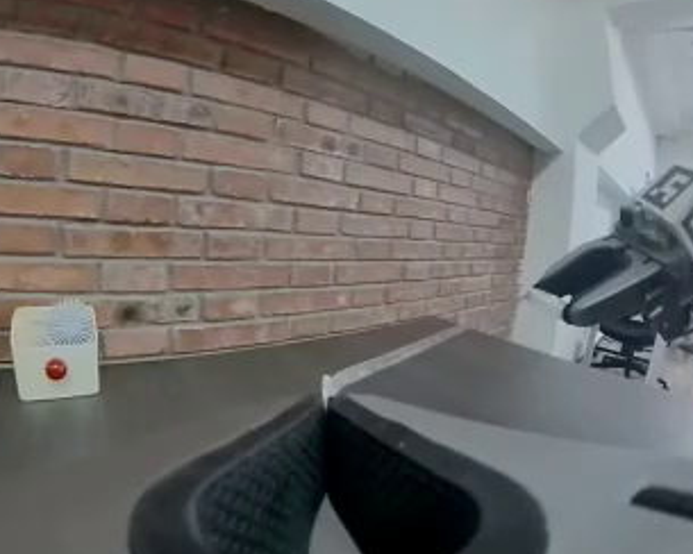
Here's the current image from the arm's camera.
camera to the brick wall at (169, 180) distance pls
(Unit: centimeters)

Roughly 52.6 cm.

Does the gap between the lens and the white box at (60, 353) exceed 19 cm?

yes

From the white box at (60, 353), how far is the surface at (366, 216)? (Unit: centimeters)

68.0 cm

